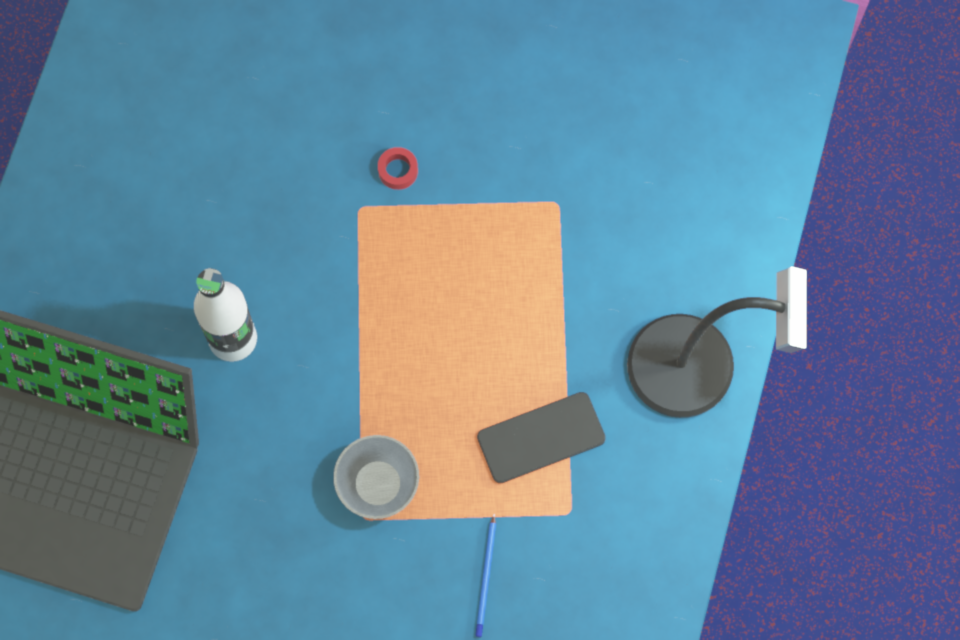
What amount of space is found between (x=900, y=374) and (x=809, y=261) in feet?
0.768

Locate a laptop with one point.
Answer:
[89,459]

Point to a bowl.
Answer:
(376, 476)

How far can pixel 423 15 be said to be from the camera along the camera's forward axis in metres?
2.704

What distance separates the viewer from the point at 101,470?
8.266 feet

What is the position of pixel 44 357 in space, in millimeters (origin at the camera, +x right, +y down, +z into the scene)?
(-507, 44, 2436)

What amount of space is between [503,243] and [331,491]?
0.379 m

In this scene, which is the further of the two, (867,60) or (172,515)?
(867,60)

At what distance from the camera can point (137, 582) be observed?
8.140ft

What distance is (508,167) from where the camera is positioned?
2645 mm

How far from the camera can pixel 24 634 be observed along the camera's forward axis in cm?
247.5

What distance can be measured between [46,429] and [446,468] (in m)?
0.487

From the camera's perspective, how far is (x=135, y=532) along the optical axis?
8.192 feet

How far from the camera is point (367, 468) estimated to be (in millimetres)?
2528

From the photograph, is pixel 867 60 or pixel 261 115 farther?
pixel 867 60

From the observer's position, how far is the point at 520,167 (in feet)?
8.677

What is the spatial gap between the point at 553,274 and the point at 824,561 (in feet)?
2.945

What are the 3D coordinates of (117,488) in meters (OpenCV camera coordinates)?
(-0.436, 0.202, 2.512)
